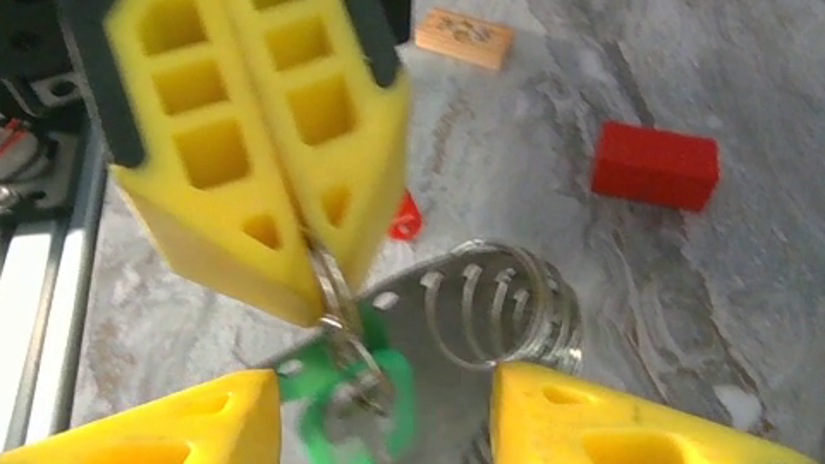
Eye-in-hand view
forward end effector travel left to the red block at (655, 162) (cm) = 24.2
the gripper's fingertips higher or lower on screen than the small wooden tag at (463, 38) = lower
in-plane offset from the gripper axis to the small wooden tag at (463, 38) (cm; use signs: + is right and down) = [5.6, 5.5]
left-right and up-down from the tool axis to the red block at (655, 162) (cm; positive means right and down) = [14.4, 8.5]
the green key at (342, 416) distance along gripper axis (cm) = 1.2
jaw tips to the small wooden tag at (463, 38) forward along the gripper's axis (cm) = 36.5
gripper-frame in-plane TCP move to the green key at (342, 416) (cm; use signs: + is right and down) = [-0.7, 1.6]
